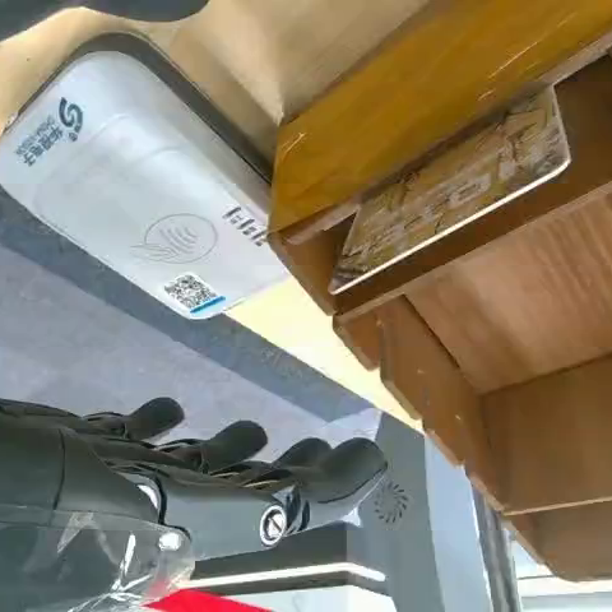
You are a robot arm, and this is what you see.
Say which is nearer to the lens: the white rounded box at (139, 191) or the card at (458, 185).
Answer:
The card is nearer.
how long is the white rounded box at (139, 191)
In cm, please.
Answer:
12 cm end to end.
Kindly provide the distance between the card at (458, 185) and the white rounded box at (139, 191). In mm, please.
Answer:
Best guess: 129 mm.
